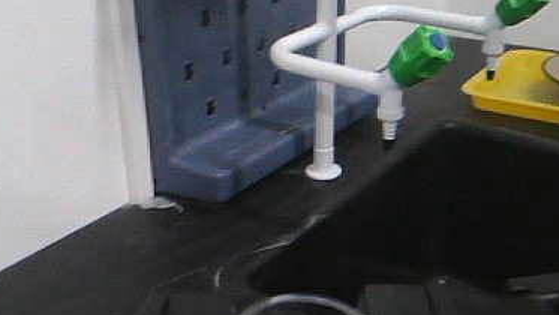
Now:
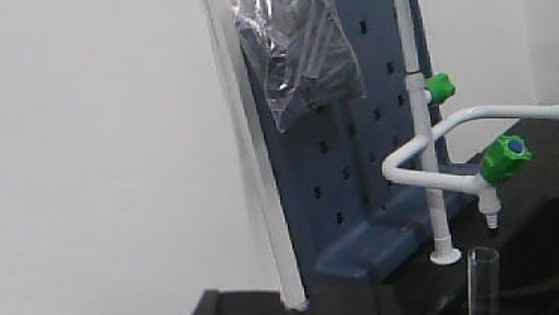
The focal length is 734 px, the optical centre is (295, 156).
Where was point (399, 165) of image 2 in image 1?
[292, 51]
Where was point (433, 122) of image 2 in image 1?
[339, 12]
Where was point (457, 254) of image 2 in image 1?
[337, 170]
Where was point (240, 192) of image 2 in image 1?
[90, 49]
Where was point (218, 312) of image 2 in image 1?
on the gripper
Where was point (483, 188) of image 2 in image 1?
[387, 88]
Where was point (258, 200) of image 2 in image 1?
[113, 64]
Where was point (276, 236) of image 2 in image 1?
[129, 113]
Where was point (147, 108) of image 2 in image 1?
out of view
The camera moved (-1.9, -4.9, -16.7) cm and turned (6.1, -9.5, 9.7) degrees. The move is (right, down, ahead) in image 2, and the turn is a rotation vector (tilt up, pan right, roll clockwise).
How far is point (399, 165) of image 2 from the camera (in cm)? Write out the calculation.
Same point in image 1: (292, 51)
Lens distortion: small
Without the rotation = (292, 51) rotated by (-6.1, 9.5, -9.7) degrees = (403, 121)
Shift in y = 121 − 165 = -44 px
Pixels from centre = 121 − 156 = -35 px
Depth = (focal length × move down − pixels from centre × move ahead) ÷ shift = (734 × (-4.9) − (-35) × (-16.7)) ÷ (-44) = (-3596.6 − 584.5) ÷ (-44) = -4181.1 ÷ (-44) = 95.0 cm
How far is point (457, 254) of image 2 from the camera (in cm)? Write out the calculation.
Same point in image 1: (337, 170)
Lens distortion: small
Without the rotation = (337, 170) rotated by (-6.1, 9.5, -9.7) degrees = (470, 232)
Shift in y = 232 − 254 = -22 px
Pixels from centre = 232 − 156 = 76 px
Depth = (focal length × move down − pixels from centre × move ahead) ÷ shift = (734 × (-4.9) − 76 × (-16.7)) ÷ (-22) = (-3596.6 − (-1269.2)) ÷ (-22) = -2327.4 ÷ (-22) = 105.8 cm
